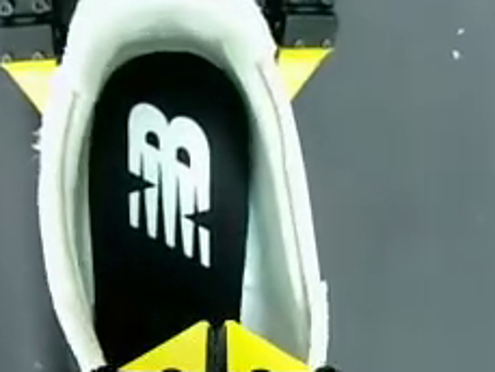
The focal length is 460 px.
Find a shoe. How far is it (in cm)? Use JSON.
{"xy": [176, 208], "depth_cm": 16.4}
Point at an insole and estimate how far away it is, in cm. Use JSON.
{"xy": [169, 128], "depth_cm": 16.3}
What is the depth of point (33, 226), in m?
0.197
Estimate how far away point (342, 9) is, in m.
0.216
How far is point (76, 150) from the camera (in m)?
0.124
